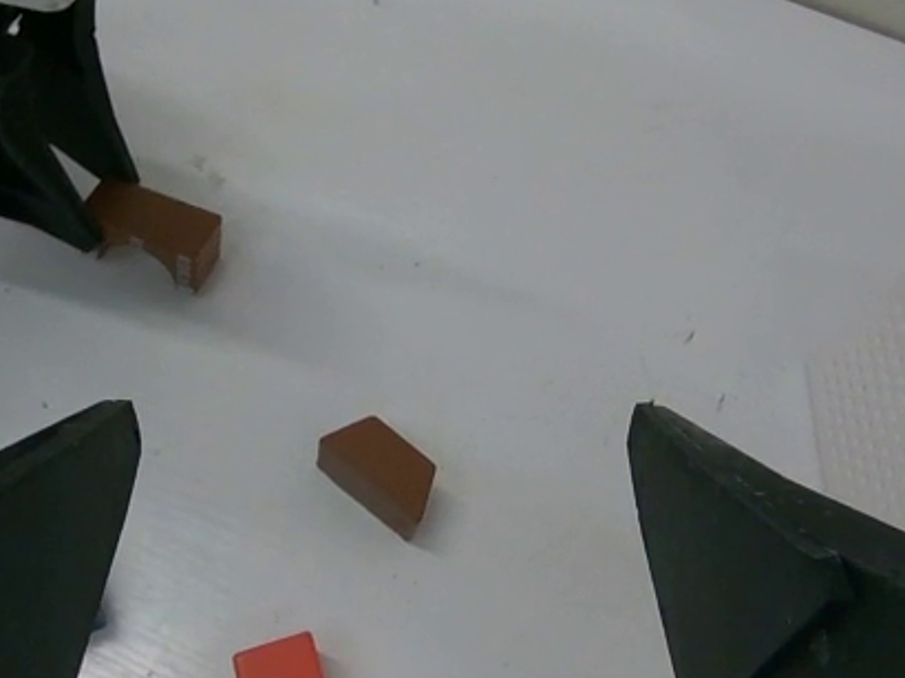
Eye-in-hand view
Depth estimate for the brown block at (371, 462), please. 35 cm.
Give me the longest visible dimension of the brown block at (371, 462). 5 cm.
